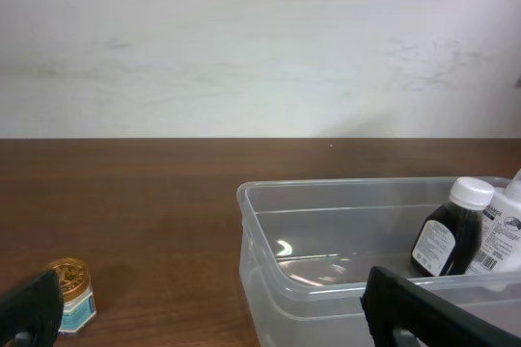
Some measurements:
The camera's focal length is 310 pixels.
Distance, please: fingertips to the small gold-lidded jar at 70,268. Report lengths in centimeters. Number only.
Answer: 19.7
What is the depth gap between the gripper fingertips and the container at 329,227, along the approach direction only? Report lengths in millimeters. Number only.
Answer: 203
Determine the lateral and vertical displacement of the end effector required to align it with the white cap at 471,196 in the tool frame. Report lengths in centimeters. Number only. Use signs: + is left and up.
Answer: (-23.6, -7.2)
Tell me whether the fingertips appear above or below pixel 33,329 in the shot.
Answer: Above
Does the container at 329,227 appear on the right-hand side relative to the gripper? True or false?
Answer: True
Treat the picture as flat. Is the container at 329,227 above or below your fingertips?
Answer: Above
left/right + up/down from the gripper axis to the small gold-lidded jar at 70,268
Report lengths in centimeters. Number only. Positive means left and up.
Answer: (11.6, -10.5)
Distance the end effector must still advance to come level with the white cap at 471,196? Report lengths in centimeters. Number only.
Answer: 17.8
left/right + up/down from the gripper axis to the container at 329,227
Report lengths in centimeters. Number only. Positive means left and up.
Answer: (-12.1, -12.6)
